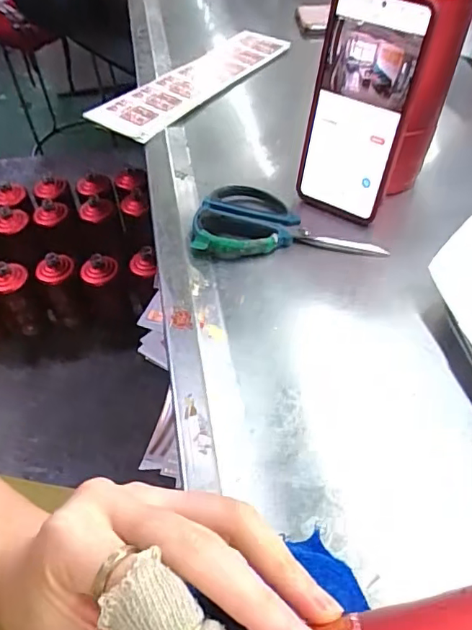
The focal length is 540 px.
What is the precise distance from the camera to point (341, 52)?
0.451 metres

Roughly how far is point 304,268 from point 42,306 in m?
0.852

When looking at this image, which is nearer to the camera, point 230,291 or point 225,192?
point 230,291

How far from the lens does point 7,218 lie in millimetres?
1222

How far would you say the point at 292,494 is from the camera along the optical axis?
0.321 metres

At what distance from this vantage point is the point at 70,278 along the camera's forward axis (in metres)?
1.156

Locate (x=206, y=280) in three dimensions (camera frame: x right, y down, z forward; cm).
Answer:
(-2.4, -2.7, 45.2)

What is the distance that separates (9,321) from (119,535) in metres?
1.008

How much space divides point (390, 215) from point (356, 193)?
0.250ft

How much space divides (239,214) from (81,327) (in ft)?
2.573

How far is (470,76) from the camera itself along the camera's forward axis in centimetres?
75.1

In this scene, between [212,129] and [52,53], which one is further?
[52,53]

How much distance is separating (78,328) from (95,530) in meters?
1.042

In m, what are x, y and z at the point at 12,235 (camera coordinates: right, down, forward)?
(-0.494, -0.171, 1.226)

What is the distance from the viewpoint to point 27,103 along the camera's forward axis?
6.542 ft

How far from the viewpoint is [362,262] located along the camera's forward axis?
470mm

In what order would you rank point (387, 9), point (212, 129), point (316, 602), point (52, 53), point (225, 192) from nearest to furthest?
point (316, 602) < point (387, 9) < point (225, 192) < point (212, 129) < point (52, 53)

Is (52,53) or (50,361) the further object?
(52,53)

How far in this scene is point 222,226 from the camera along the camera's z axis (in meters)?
0.485

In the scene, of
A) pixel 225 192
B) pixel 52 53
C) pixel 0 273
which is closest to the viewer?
pixel 225 192

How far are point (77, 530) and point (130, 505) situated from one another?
0.069ft

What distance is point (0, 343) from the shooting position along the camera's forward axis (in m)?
1.173

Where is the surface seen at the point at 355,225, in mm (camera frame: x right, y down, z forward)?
(109, -80, 504)
